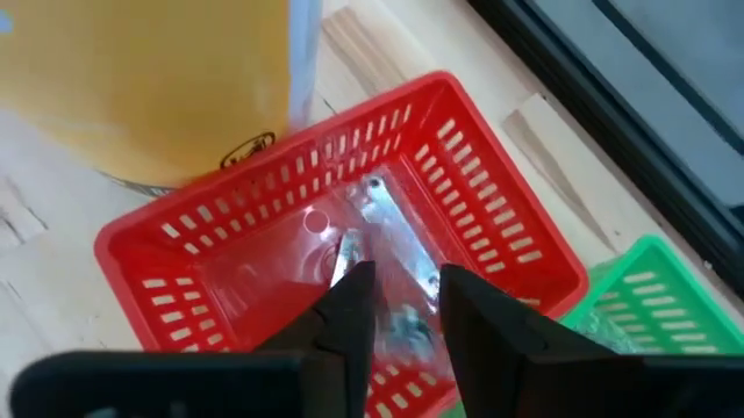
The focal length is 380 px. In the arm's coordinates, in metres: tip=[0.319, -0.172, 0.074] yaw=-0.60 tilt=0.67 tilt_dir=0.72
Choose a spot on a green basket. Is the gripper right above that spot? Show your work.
Green basket: at (646, 294)
Where the gripper would land: (360, 295)
Offset right in the image ≈ 0.135 m
Offset up in the image ≈ -0.001 m
Image right, in the arm's axes = (cos(yaw), sin(yaw)) = (cos(-0.60), sin(-0.60)) = (0.825, -0.565)
Image up, in the arm's axes = (-sin(yaw), cos(yaw)) = (0.565, 0.825)
Move = offset right × image right + offset up × image up = 0.135 × (0.825, -0.565) + (-0.001) × (0.565, 0.825) = (0.111, -0.077) m
New position = tip + move = (0.319, -0.172) + (0.111, -0.077) = (0.430, -0.249) m
Length of the move = √(0.111² + (-0.077)²) = 0.135 m
Lined up (within 0.02 m)? 0.135 ≥ 0.02, so no
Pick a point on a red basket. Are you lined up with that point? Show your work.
Red basket: at (205, 256)
Where the gripper would land: (360, 295)
Offset right in the image ≈ -0.075 m
Offset up in the image ≈ 0.016 m
Image right, in the arm's axes = (cos(yaw), sin(yaw)) = (cos(-0.60), sin(-0.60)) = (0.825, -0.565)
Image up, in the arm's axes = (-sin(yaw), cos(yaw)) = (0.565, 0.825)
Move = offset right × image right + offset up × image up = -0.075 × (0.825, -0.565) + 0.016 × (0.565, 0.825) = (-0.053, 0.056) m
New position = tip + move = (0.319, -0.172) + (-0.053, 0.056) = (0.266, -0.116) m
Length of the move = √((-0.053)² + 0.056²) = 0.077 m
Lined up (within 0.02 m)? 0.077 ≥ 0.02, so no
